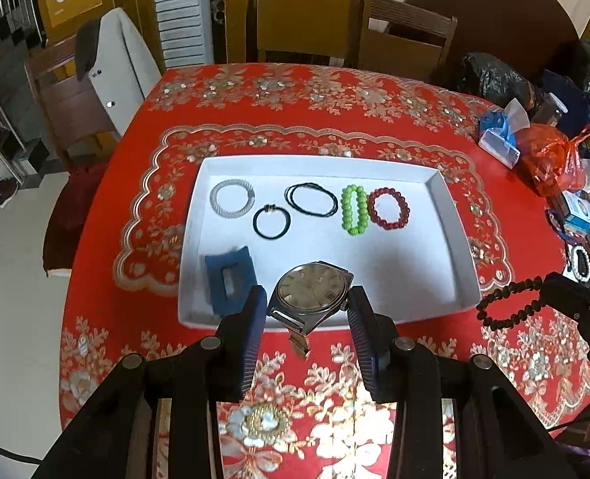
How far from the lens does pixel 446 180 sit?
0.387m

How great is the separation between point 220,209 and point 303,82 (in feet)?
1.131

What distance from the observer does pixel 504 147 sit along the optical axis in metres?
0.412

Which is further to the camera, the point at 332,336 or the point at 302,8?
the point at 302,8

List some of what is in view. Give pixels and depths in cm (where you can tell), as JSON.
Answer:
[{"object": "green bead bracelet", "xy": [353, 209]}, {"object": "wristwatch", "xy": [311, 290], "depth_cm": 12.3}, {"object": "red patterned tablecloth", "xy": [309, 95], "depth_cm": 45.6}, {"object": "clear ring", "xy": [232, 199]}, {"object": "red bead bracelet", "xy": [388, 208]}, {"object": "white tray", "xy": [452, 225], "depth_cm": 32.2}]

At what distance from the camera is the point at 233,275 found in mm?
267

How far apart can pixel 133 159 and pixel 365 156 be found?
0.369 metres

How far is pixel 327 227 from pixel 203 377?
0.889ft

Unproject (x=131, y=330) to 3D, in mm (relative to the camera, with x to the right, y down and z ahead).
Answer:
(-184, 103, 247)

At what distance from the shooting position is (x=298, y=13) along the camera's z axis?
67.9cm

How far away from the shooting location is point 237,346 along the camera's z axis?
8.1 centimetres

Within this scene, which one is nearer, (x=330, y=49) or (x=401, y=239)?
(x=401, y=239)

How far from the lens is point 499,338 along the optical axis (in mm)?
269

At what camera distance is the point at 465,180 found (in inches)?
15.50

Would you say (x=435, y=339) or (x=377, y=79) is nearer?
(x=435, y=339)

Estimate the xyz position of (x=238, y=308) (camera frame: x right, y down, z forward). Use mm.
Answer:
(-55, 67, 250)

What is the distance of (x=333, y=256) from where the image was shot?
306 mm

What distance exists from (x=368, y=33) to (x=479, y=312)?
87.9 cm
